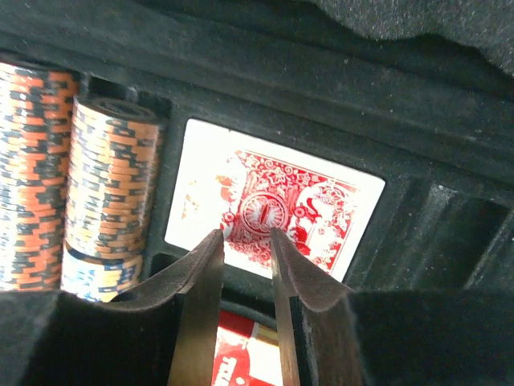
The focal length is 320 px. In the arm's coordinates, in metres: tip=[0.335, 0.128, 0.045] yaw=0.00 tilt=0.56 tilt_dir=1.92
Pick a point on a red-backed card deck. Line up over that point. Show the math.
Red-backed card deck: pixel (245, 185)
Going straight down, the gripper lands at: (248, 233)
Gap right in the image ≈ -0.001 m
Gap up in the image ≈ 0.025 m
Image right, in the arm's axes = (cos(yaw), sin(yaw)) = (cos(0.00), sin(0.00)) = (1.000, 0.000)
Image up, in the arm's axes = (-sin(yaw), cos(yaw)) = (0.000, 1.000)
Move = gap right * image right + gap up * image up = -0.001 * (1.000, 0.000) + 0.025 * (0.000, 1.000) = (-0.001, 0.025) m
Goal = tip + move = (0.335, 0.128) + (-0.001, 0.025) = (0.334, 0.153) m
Distance to move = sqrt((-0.001)^2 + 0.025^2) = 0.025 m
Lined up before the move (within 0.02 m)? 0.025 >= 0.02, so no
